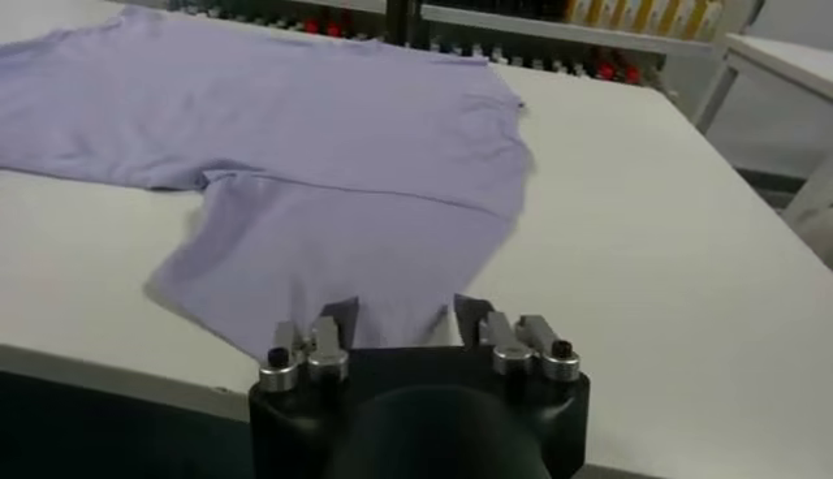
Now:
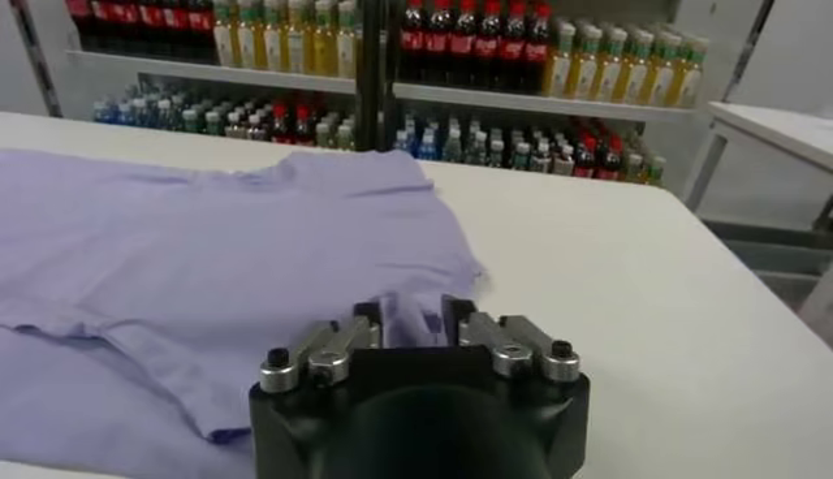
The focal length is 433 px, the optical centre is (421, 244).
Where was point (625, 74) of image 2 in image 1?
[647, 3]
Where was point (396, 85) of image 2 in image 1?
[424, 6]
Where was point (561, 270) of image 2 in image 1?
[557, 131]
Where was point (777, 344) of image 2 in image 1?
[708, 181]
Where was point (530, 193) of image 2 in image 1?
[540, 85]
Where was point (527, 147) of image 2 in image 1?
hidden
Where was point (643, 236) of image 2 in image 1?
[627, 118]
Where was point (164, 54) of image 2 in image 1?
out of view
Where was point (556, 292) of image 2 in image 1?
[550, 142]
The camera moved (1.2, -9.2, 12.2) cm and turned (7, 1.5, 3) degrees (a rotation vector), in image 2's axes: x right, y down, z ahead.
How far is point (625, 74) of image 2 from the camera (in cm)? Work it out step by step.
Match in image 1: (647, 3)
Lens distortion: small
With the camera's turn undone = (647, 3) rotated by (-7, -1.5, -3) degrees = (610, 60)
Disparity in x = 610 - 625 = -15 px
Pixels from centre = 610 - 421 = 189 px
Depth = (focal length * move right - pixels from centre * move ahead) / disparity = (433 * 1.2 - 189 * 12.2) / (-15) = (519.6 - 2305.8) / (-15) = -1786.2 / (-15) = 119.1 cm
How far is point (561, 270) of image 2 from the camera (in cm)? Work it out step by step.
Match in image 1: (557, 131)
Lens distortion: small
With the camera's turn undone = (557, 131) rotated by (-7, -1.5, -3) degrees = (537, 180)
Disparity in y = 180 - 270 = -90 px
Pixels from centre = 180 - 244 = -64 px
Depth = (focal length * move down - pixels from centre * move ahead) / disparity = (433 * (-9.2) - (-64) * 12.2) / (-90) = (-3983.6 - (-780.8)) / (-90) = -3202.8 / (-90) = 35.6 cm
